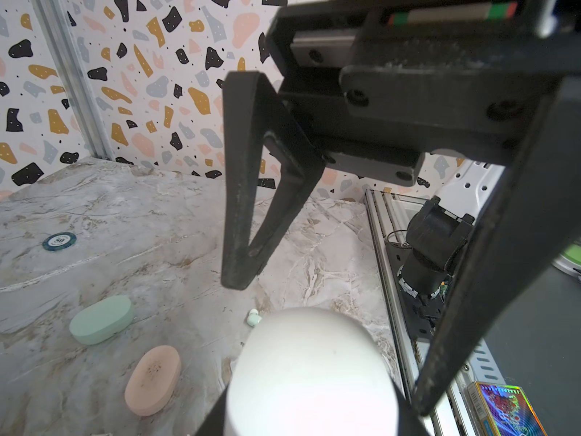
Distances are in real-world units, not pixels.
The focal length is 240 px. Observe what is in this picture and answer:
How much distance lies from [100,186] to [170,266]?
0.302 metres

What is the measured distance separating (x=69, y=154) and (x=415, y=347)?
2.751 ft

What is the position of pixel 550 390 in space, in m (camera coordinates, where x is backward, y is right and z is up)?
(-0.285, 0.345, -0.212)

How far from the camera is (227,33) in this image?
546mm

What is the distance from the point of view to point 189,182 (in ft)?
2.001

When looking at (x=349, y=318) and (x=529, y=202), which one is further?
(x=349, y=318)

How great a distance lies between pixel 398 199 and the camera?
653 millimetres

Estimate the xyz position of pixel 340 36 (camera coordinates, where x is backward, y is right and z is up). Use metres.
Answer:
(-0.084, 0.017, 0.057)

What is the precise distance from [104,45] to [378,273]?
2.416 feet

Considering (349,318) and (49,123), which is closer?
(349,318)

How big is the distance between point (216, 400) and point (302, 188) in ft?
0.303

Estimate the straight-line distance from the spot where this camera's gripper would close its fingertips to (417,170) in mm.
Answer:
92

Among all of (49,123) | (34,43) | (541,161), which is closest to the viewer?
(541,161)

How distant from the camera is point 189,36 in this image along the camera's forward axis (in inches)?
21.92

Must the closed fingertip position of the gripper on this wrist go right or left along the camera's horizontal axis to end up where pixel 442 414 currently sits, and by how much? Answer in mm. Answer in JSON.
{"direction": "right", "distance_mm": 36}

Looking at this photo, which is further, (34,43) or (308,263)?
(34,43)

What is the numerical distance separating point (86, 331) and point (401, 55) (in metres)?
0.377

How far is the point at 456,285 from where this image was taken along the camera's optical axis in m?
0.060

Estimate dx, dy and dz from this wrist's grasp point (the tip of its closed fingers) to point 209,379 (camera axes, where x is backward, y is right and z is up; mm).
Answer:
(-186, -98, -116)

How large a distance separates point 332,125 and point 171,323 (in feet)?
1.060

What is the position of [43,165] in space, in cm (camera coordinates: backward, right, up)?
(-58.9, -54.3, 10.7)

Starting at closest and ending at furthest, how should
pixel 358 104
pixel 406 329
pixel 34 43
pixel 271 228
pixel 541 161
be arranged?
pixel 541 161, pixel 358 104, pixel 271 228, pixel 406 329, pixel 34 43

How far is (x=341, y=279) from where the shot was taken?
411mm

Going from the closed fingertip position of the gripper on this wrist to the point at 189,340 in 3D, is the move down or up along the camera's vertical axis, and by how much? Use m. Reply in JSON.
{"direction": "down", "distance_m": 0.089}

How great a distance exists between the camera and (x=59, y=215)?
47.5 centimetres

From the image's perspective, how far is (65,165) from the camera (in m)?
0.637

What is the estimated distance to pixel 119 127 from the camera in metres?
0.683
